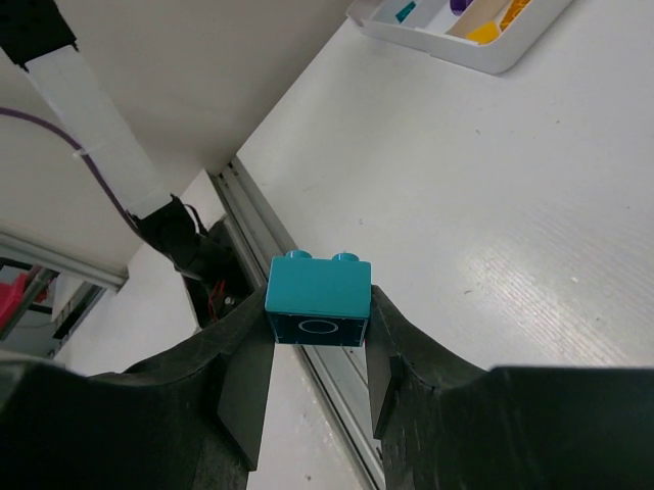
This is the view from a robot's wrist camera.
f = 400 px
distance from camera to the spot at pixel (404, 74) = 0.54 m.
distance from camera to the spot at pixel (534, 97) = 0.39 m.
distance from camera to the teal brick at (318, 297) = 0.12 m.
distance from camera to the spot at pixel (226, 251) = 0.59 m.
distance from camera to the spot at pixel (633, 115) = 0.32 m.
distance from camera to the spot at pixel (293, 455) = 0.38 m.
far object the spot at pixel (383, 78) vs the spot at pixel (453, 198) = The spot at pixel (383, 78).
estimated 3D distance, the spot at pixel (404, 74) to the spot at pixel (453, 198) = 0.23 m.
